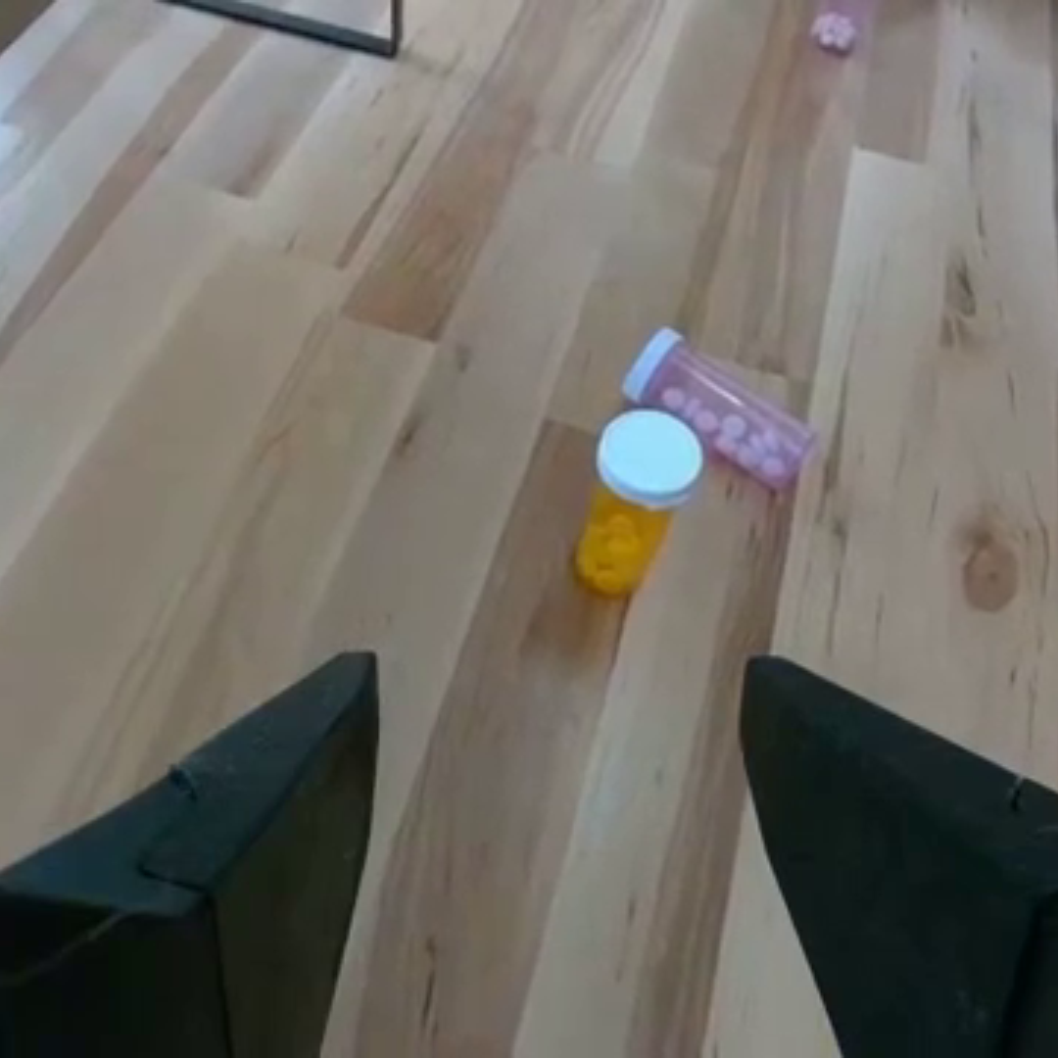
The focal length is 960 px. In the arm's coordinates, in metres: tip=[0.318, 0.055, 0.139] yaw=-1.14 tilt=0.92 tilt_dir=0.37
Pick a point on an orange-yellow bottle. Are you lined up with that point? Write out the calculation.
Orange-yellow bottle: pixel (650, 445)
Where the gripper would land, going straight down: (490, 948)
Error right in the image ≈ 0.038 m
Error up in the image ≈ 0.112 m
Image right, in the arm's axes = (cos(yaw), sin(yaw)) = (cos(-1.14), sin(-1.14)) = (0.418, -0.909)
Image up, in the arm's axes = (-sin(yaw), cos(yaw)) = (0.909, 0.418)
Move = error right * image right + error up * image up = 0.038 * (0.418, -0.909) + 0.112 * (0.909, 0.418) = (0.118, 0.012) m
Target = tip + move = (0.318, 0.055) + (0.118, 0.012) = (0.436, 0.067) m
Distance to move = sqrt(0.118^2 + 0.012^2) = 0.119 m
Lined up (within 0.02 m)? 0.119 >= 0.02, so no
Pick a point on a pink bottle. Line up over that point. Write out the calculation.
Pink bottle: pixel (750, 430)
Where the gripper would land, going straight down: (490, 948)
Error right in the image ≈ 0.088 m
Error up in the image ≈ 0.162 m
Image right, in the arm's axes = (cos(yaw), sin(yaw)) = (cos(-1.14), sin(-1.14)) = (0.418, -0.909)
Image up, in the arm's axes = (-sin(yaw), cos(yaw)) = (0.909, 0.418)
Move = error right * image right + error up * image up = 0.088 * (0.418, -0.909) + 0.162 * (0.909, 0.418) = (0.184, -0.012) m
Target = tip + move = (0.318, 0.055) + (0.184, -0.012) = (0.502, 0.043) m
Distance to move = sqrt(0.184^2 + (-0.012)^2) = 0.184 m
Lined up already (within 0.02 m)? 0.184 >= 0.02, so no
